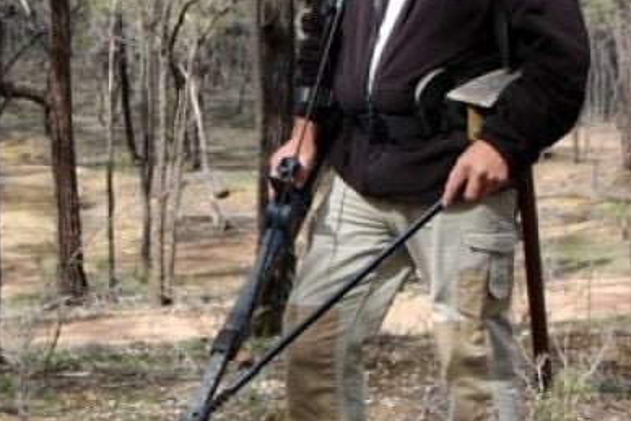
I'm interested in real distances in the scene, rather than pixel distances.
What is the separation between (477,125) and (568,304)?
855cm

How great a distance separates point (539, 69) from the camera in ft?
9.29

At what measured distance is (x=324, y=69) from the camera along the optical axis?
128 inches

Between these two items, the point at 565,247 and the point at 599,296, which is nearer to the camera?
the point at 599,296

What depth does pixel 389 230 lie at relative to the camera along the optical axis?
3092 mm

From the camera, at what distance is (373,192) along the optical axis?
10.1 feet

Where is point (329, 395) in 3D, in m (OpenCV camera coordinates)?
(0.03, 0.48, 3.13)

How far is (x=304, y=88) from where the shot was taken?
3.33 metres

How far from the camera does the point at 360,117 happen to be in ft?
10.3

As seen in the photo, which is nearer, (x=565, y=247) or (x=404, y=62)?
(x=404, y=62)

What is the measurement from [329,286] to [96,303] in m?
13.0

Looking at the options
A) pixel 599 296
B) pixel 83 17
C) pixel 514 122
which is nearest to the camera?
pixel 514 122

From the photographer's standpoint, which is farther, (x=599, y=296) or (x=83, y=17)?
(x=83, y=17)

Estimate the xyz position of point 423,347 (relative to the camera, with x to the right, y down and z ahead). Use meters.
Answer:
(0.61, 0.77, 6.87)

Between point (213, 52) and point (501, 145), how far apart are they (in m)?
50.9

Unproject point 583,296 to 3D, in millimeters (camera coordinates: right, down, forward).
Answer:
(2802, 902, 12897)

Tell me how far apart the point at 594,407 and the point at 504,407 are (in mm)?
2494

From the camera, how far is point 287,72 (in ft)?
25.0

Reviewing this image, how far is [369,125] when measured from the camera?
309cm

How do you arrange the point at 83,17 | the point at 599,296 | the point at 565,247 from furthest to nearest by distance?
the point at 83,17 > the point at 565,247 > the point at 599,296

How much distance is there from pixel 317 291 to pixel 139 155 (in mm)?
42327

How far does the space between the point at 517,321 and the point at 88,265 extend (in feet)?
75.9

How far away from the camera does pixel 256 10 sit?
7588 mm
